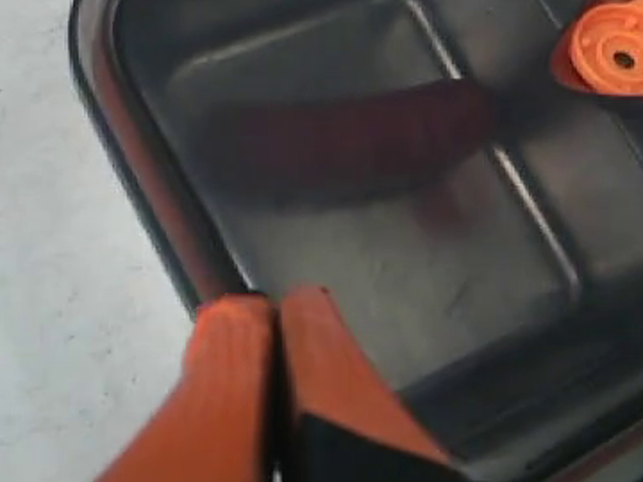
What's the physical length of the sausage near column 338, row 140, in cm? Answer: roughly 9.2 centimetres
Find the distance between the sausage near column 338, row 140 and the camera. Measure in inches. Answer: roughly 9.8 inches
